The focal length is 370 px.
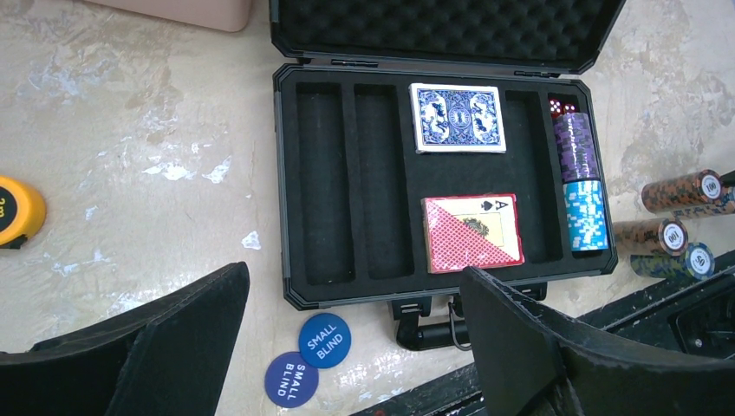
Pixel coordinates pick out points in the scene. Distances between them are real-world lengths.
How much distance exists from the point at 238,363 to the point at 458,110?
30.2 centimetres

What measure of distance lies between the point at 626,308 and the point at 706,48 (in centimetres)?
41.0

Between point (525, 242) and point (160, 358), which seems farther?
point (525, 242)

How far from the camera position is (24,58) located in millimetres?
315

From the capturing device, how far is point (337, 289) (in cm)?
30.3

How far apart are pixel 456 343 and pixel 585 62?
0.321m

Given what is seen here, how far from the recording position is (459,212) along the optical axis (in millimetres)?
330

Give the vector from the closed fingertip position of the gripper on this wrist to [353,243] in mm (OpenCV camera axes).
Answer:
(-9, 3, 163)

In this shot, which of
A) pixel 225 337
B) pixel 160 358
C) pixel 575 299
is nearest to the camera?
pixel 160 358

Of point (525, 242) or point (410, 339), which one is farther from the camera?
point (525, 242)

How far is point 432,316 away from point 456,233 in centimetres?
9.4

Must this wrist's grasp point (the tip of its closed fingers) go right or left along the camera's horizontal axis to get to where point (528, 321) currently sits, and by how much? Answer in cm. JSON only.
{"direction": "right", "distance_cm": 4.5}

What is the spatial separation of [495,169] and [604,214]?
5.13 inches

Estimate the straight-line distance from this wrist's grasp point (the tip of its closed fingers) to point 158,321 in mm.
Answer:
75

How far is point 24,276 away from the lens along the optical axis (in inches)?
11.56

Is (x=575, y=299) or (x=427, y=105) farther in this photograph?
(x=575, y=299)

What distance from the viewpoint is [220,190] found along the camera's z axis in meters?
0.341

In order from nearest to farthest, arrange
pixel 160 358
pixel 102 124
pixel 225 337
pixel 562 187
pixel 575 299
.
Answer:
1. pixel 160 358
2. pixel 225 337
3. pixel 102 124
4. pixel 562 187
5. pixel 575 299

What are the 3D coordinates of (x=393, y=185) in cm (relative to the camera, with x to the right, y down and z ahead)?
(1.9, -2.3, 34.2)

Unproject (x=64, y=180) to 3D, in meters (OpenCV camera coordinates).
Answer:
(-0.260, -0.026, 0.310)

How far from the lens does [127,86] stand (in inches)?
13.10

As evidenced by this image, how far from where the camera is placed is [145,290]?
0.313 metres

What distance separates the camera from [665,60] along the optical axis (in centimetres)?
51.3

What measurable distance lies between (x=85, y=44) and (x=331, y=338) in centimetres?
34.4

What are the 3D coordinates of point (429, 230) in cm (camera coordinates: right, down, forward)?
(4.8, 1.7, 32.0)

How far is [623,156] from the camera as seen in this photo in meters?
0.469

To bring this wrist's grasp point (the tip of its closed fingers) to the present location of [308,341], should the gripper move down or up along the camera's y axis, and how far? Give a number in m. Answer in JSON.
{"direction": "down", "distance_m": 0.093}
